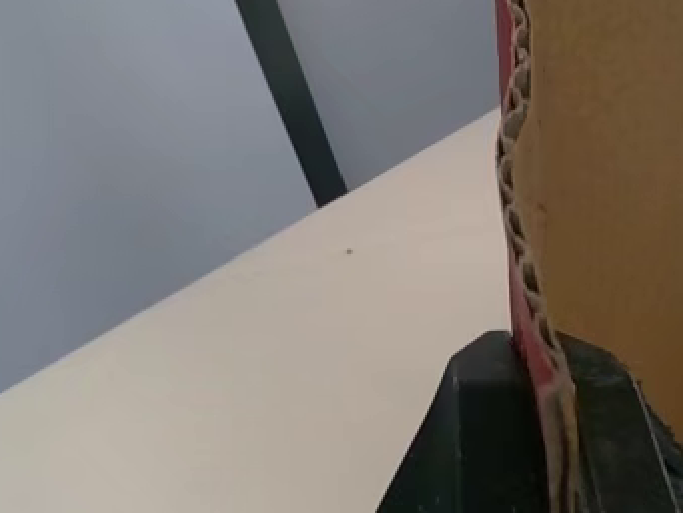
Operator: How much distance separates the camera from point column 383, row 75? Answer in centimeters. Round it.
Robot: 86
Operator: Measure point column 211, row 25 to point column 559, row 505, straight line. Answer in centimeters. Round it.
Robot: 75
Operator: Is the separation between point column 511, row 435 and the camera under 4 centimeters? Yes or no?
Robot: no
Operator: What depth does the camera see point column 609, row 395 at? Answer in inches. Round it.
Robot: 3
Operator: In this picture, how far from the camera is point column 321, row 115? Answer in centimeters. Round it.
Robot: 85
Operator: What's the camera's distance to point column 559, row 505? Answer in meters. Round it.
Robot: 0.06
